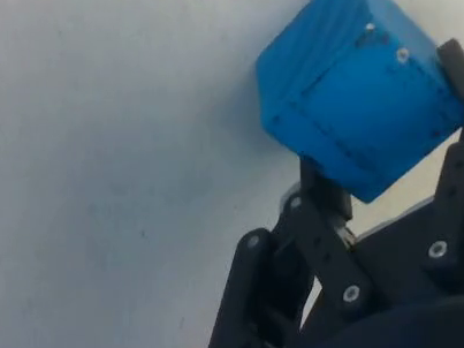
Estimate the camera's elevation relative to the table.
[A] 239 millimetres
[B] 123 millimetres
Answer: A
